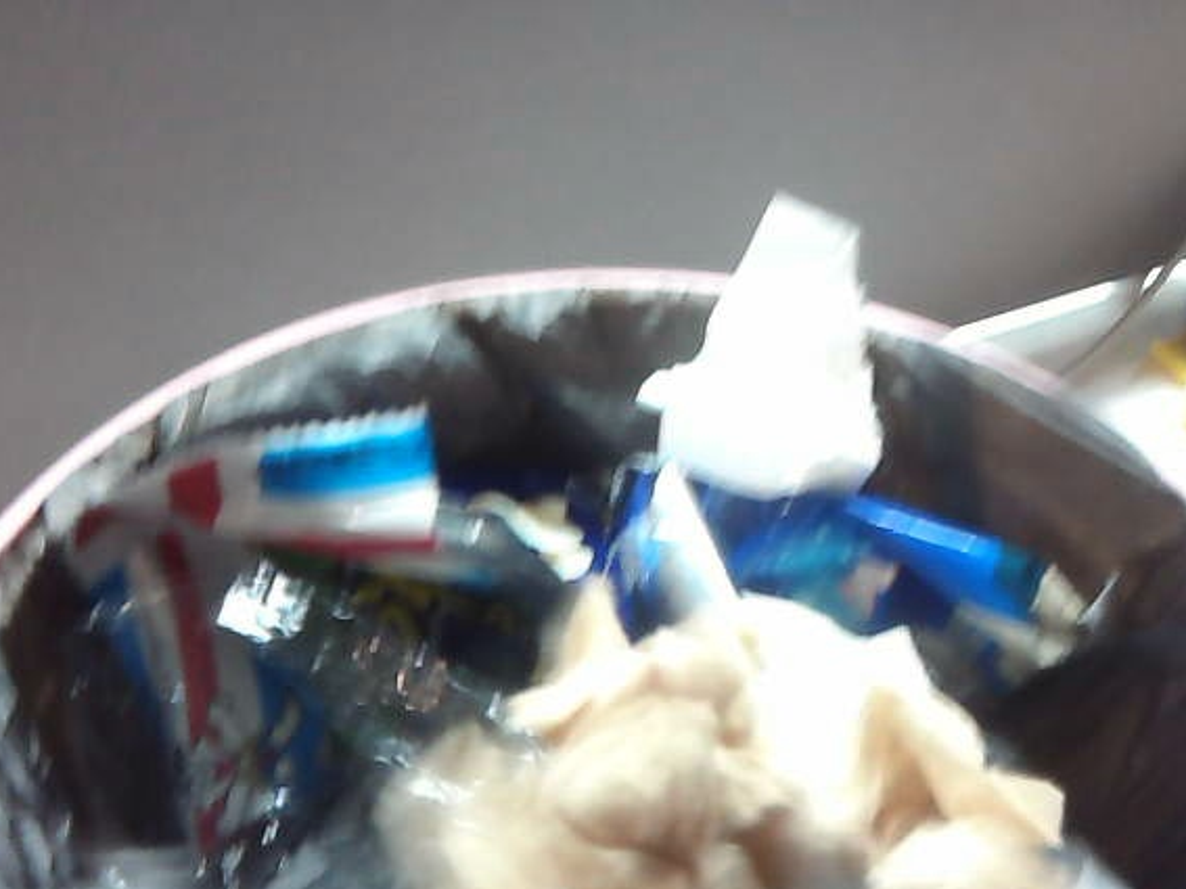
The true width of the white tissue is 5cm.
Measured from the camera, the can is 23cm away.
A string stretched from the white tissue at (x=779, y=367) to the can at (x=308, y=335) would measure 12cm.
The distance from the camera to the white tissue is 23cm.
